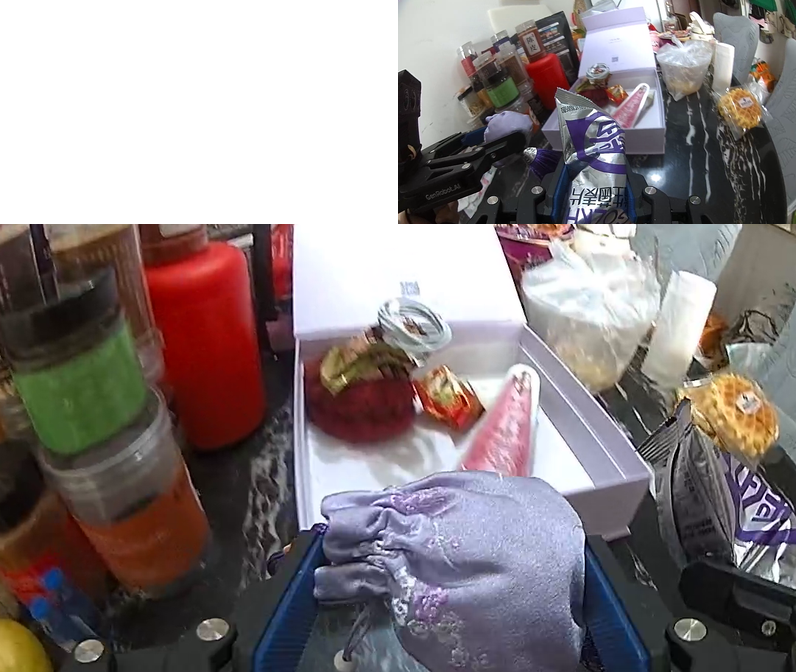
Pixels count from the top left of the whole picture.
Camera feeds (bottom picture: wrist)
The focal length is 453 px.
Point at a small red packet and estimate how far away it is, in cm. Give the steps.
Position in the image: (450, 400)
Opposite edges: (429, 416), (464, 381)
Apparent span = sqrt((464 - 429)^2 + (416 - 381)^2) = 49 px
Physical span: about 4.3 cm
Depth = focal length * physical span / apparent span = 453 * 4.3 / 49 = 39.8 cm
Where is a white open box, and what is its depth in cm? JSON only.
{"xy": [605, 469], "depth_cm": 33.0}
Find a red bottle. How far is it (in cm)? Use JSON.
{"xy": [213, 344], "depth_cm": 29.6}
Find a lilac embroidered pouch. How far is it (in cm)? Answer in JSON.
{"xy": [455, 586], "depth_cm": 9.1}
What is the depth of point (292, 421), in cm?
38.4
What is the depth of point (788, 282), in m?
1.698
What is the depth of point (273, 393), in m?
0.417
